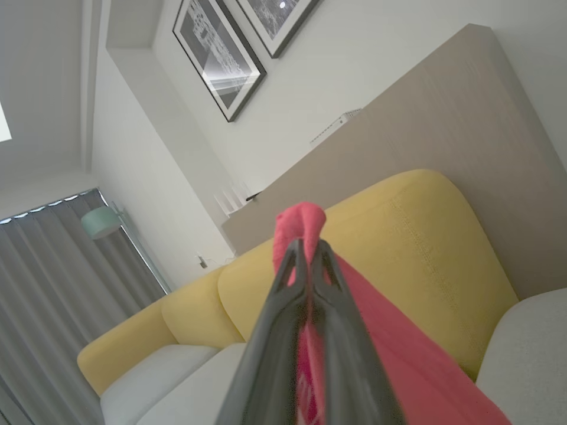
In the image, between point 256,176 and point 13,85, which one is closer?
point 256,176

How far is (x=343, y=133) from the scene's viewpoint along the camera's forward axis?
93.8cm

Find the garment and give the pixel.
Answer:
[298,221]

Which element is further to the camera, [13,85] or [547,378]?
[13,85]

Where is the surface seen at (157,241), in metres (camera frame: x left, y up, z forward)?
(1.119, -0.260, 2.668)

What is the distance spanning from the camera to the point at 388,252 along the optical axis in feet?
2.00

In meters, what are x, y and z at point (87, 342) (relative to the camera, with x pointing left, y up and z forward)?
(1.852, -1.232, 2.762)

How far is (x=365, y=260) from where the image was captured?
0.66 m

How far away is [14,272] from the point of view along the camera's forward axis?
2683mm

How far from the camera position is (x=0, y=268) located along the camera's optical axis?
2637mm

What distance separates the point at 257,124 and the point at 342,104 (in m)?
0.54

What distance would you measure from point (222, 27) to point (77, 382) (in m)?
3.13

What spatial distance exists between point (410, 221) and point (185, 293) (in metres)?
1.59

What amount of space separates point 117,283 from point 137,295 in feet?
0.76

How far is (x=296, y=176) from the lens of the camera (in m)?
1.17

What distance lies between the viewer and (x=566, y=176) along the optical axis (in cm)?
67.1

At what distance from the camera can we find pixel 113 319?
9.654ft

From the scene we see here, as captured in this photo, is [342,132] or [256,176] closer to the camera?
[342,132]
